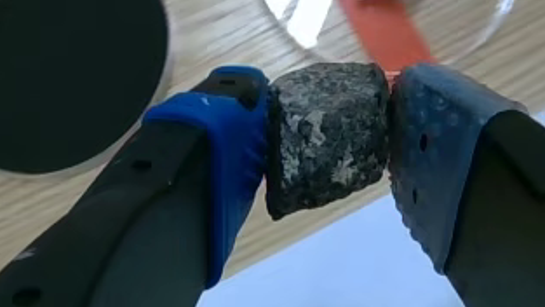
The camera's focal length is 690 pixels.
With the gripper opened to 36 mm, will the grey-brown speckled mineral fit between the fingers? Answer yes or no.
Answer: yes
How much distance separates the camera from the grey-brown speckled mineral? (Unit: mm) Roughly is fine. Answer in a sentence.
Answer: The estimated depth of the grey-brown speckled mineral from the camera is 137 mm.
